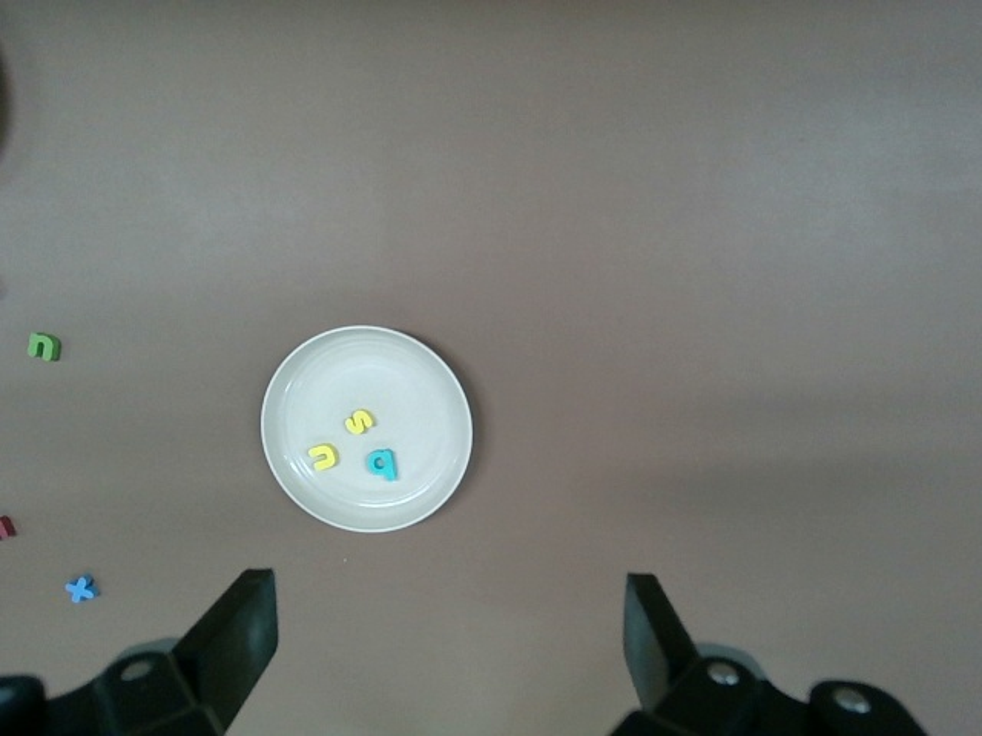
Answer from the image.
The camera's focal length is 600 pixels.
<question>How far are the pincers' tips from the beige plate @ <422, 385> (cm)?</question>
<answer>About 40.4 centimetres.</answer>
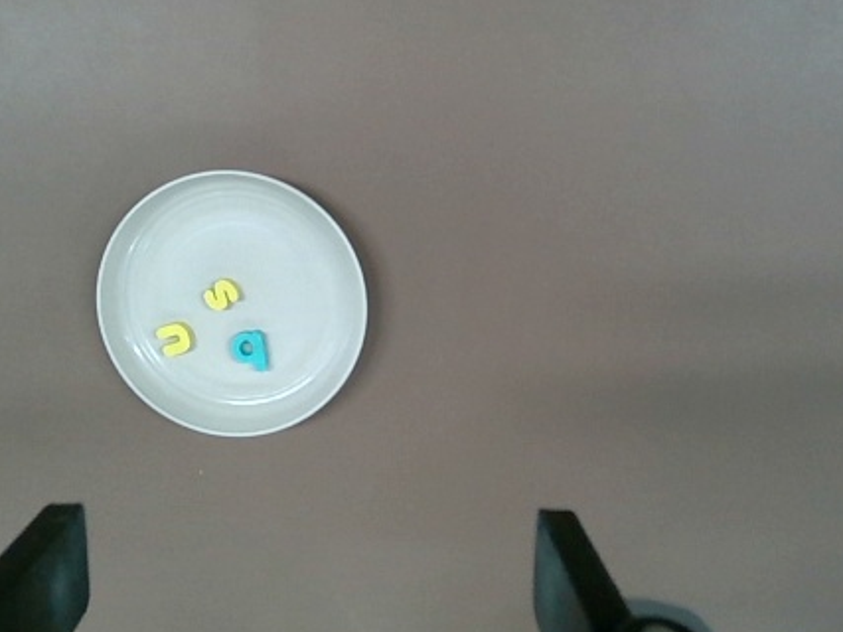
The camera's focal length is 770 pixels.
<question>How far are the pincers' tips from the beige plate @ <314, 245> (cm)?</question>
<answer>About 40.0 centimetres.</answer>
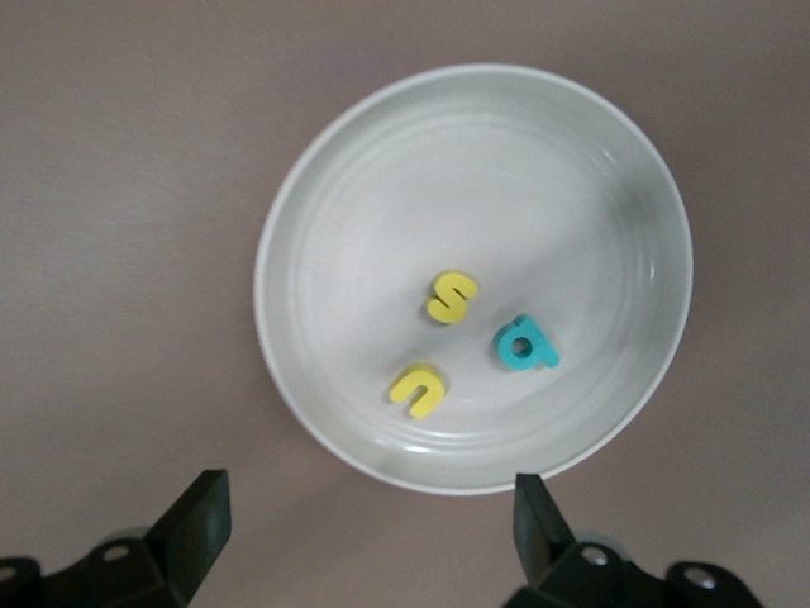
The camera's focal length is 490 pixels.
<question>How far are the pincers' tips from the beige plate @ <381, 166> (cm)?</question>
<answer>About 13.4 centimetres.</answer>
